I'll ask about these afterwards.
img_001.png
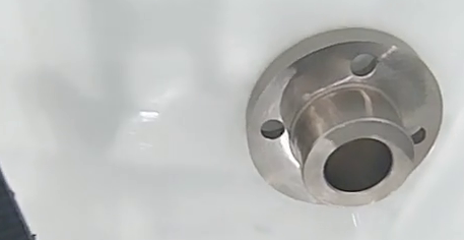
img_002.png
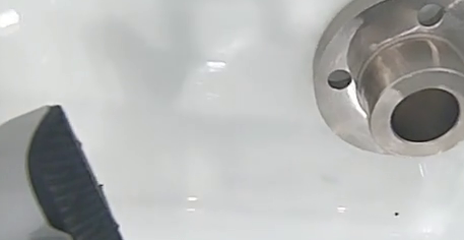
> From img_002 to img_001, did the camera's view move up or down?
up
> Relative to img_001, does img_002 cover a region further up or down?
down
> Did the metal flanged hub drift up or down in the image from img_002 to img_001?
down
